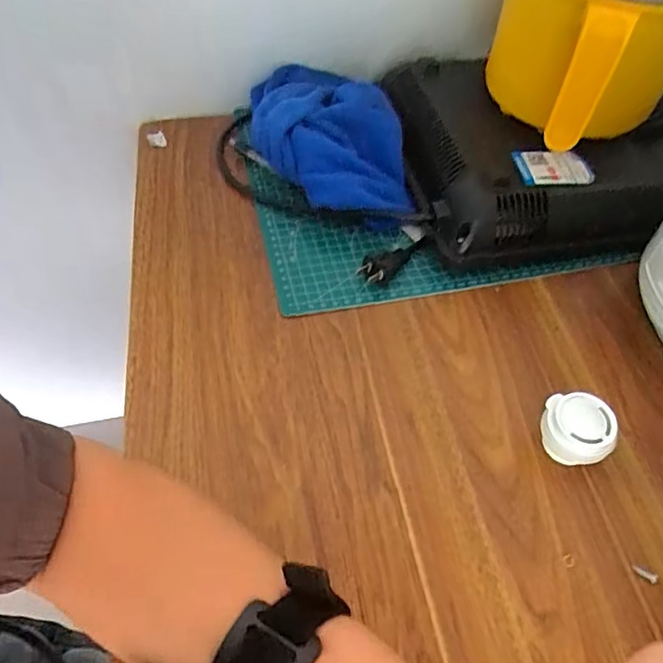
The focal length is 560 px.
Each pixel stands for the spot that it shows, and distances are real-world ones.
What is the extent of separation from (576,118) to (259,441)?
0.35 metres

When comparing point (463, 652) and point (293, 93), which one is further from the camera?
point (293, 93)

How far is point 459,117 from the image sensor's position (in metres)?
0.50

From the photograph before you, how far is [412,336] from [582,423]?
0.14 m

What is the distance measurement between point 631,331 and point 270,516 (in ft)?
1.06

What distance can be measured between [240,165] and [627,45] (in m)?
0.34

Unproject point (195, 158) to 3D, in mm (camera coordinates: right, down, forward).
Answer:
(-133, -169, 544)

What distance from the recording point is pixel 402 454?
37.8cm

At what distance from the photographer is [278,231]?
51.3 centimetres

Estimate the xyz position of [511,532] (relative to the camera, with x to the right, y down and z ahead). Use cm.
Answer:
(11.3, 12.6, 34.9)

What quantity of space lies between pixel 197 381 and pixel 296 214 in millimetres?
189

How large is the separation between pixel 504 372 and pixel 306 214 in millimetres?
220

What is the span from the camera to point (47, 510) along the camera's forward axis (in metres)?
0.26

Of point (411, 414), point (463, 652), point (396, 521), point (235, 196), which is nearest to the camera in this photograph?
point (463, 652)

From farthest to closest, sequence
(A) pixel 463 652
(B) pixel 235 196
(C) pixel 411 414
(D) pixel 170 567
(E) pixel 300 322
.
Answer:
(B) pixel 235 196 → (E) pixel 300 322 → (C) pixel 411 414 → (A) pixel 463 652 → (D) pixel 170 567

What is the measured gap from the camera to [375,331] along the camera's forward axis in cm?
43.8

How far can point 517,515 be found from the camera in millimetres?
355

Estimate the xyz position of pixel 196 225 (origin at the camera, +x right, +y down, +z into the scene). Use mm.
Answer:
(-124, -98, 513)

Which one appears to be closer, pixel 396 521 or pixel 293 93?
pixel 396 521

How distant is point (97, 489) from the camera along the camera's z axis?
10.52 inches

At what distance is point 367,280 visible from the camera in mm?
461

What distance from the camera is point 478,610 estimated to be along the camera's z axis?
32.3 centimetres

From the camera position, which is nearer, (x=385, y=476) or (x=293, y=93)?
(x=385, y=476)
